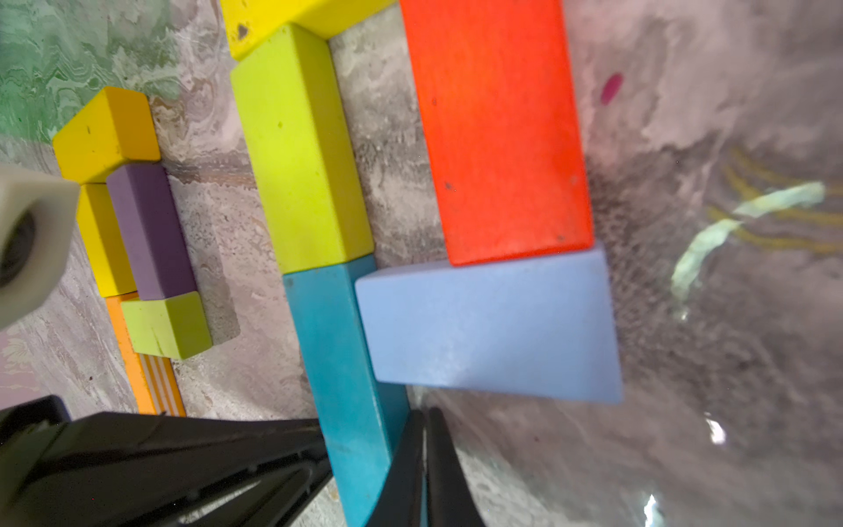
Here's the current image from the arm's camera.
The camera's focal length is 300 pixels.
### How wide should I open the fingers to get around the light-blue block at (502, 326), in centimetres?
I'd put it at 2.8 centimetres.

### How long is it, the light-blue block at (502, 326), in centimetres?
My estimate is 5.9 centimetres.

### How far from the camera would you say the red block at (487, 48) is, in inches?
Roughly 2.2 inches from the viewpoint.

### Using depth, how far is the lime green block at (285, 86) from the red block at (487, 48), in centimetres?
5.6 centimetres or so.

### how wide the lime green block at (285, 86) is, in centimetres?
Just about 3.2 centimetres.

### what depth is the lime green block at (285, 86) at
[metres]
0.081 metres from the camera.

